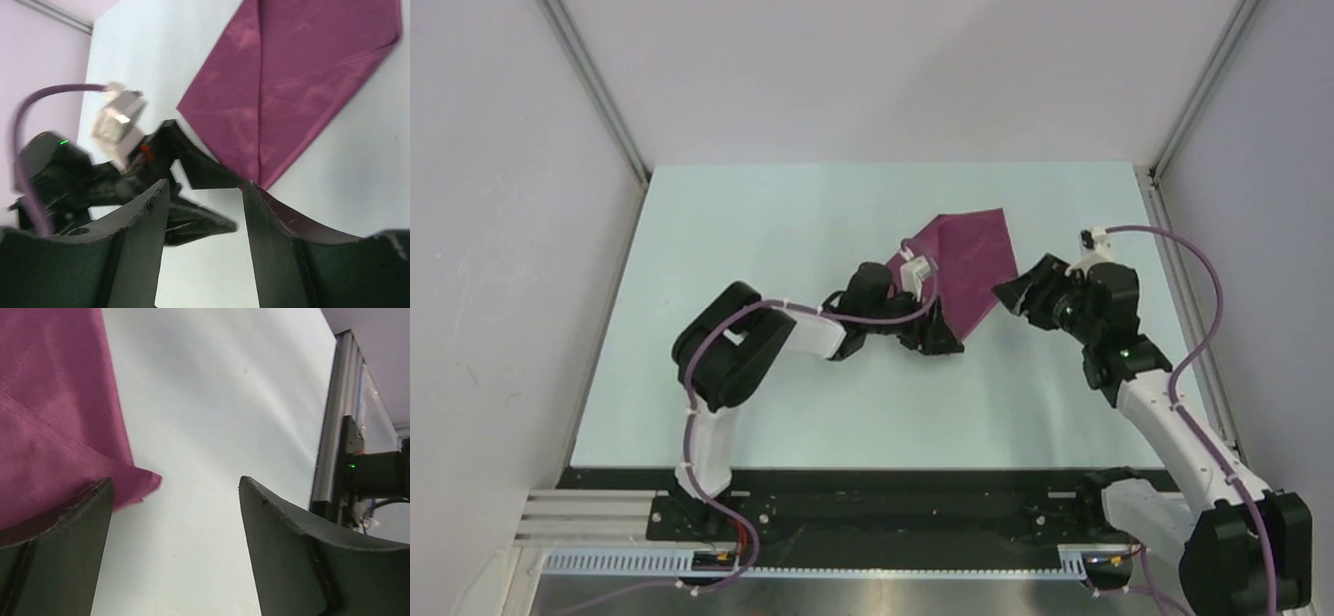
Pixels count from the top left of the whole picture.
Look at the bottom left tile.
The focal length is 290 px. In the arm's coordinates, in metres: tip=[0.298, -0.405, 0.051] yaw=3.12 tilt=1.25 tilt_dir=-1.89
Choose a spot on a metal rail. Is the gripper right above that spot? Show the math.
Metal rail: at (341, 419)
Spot straight below the gripper: (140, 490)
Gap right in the image ~ 0.359 m
Gap up in the image ~ 0.134 m
Image right, in the arm's axes = (cos(yaw), sin(yaw)) = (cos(3.12), sin(3.12)) = (-1.000, 0.022)
Image up, in the arm's axes = (-sin(yaw), cos(yaw)) = (-0.022, -1.000)
Move = gap right * image right + gap up * image up = 0.359 * (-1.000, 0.022) + 0.134 * (-0.022, -1.000) = (-0.362, -0.126) m
Goal = tip + move = (0.298, -0.405) + (-0.362, -0.126) = (-0.064, -0.531) m
Distance to move = sqrt((-0.362)**2 + (-0.126)**2) = 0.383 m
Lined up (within 0.02 m)? 0.383 >= 0.02, so no
